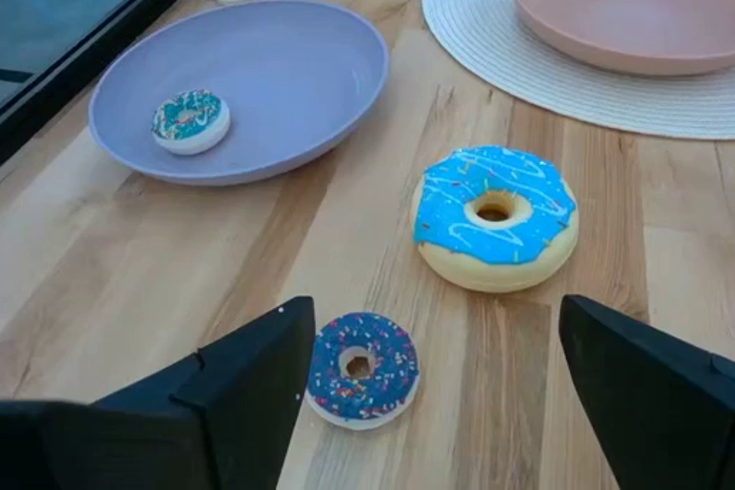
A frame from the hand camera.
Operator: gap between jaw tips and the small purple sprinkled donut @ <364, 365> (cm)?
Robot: 9.4 cm
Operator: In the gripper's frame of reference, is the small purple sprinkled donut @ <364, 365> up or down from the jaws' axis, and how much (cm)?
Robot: down 6.0 cm
